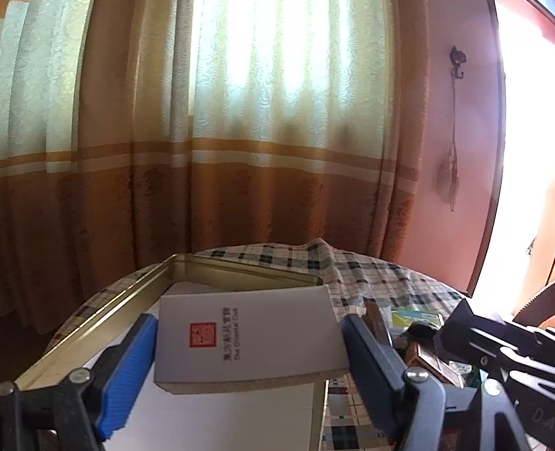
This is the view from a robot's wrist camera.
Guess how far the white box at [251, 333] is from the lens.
~10.5 cm
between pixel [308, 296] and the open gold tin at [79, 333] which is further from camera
the open gold tin at [79, 333]
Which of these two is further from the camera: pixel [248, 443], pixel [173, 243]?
pixel [173, 243]
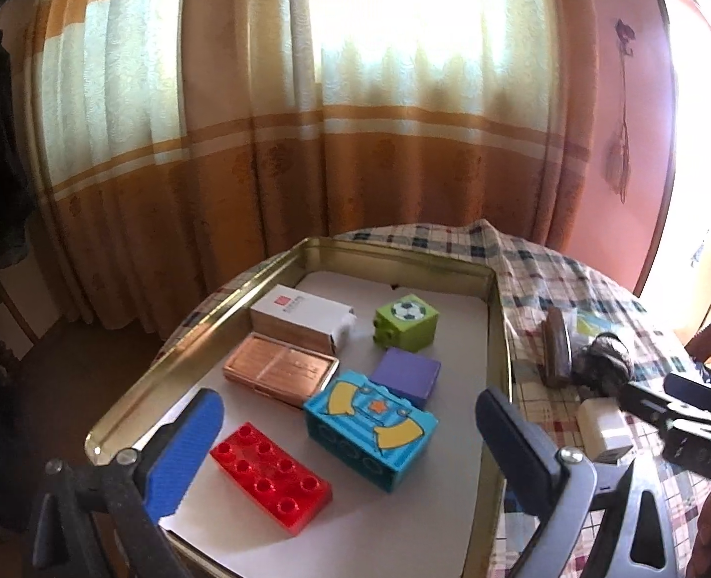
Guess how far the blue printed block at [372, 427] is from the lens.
~14.2 cm
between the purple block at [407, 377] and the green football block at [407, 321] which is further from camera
the green football block
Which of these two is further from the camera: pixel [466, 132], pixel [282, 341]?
pixel [466, 132]
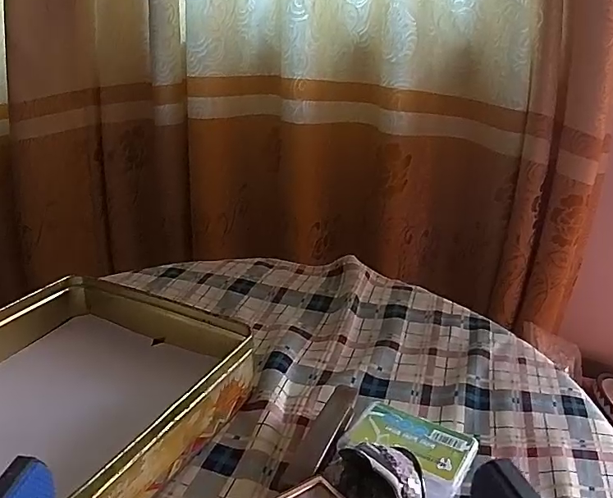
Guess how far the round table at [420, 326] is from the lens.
~44.6 cm
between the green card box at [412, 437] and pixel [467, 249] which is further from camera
pixel [467, 249]
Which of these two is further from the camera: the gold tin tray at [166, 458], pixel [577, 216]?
pixel [577, 216]
